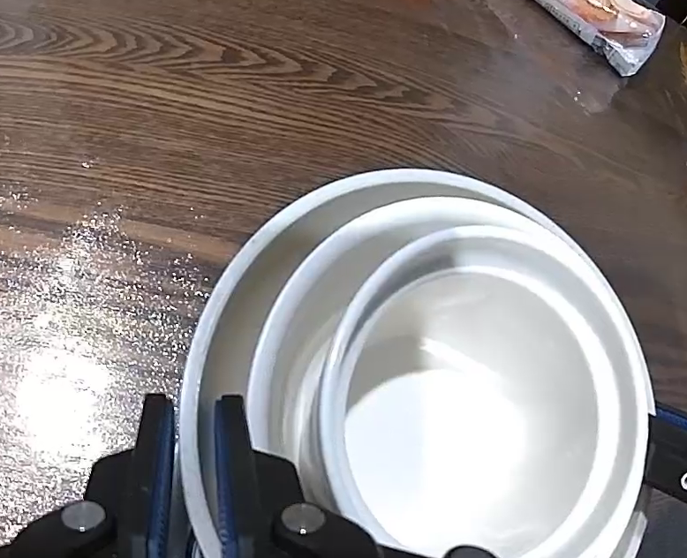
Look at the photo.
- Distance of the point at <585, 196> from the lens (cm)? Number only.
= 31.2
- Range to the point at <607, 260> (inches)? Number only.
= 11.4
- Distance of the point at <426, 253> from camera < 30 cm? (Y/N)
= Y
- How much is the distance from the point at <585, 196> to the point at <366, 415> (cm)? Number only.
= 23.8
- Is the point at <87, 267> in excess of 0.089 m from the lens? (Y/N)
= Y
